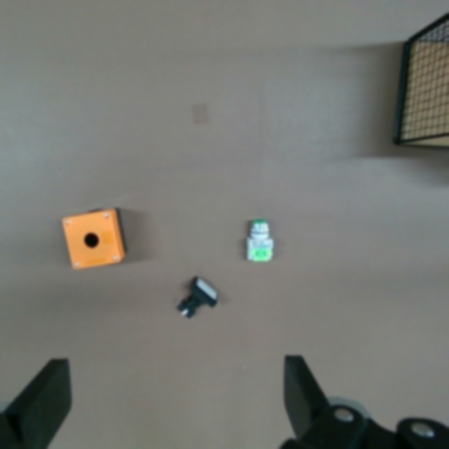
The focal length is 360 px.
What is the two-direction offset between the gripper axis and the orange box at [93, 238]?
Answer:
About 15.1 cm left and 1.6 cm up.
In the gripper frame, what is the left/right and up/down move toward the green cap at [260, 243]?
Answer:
Move 10.1 cm right and 0.3 cm up.
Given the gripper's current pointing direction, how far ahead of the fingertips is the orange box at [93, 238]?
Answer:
Estimated 37.2 cm.
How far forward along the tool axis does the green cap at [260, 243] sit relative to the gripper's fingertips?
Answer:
40.4 cm or so.
